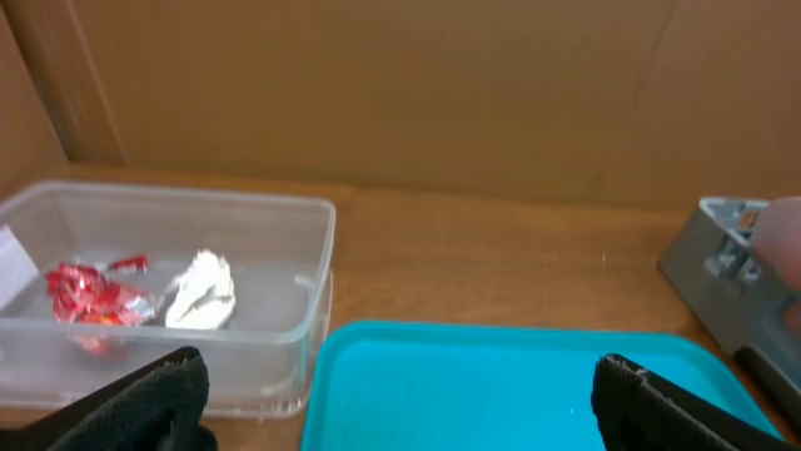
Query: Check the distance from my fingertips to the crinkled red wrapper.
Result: 424 mm.
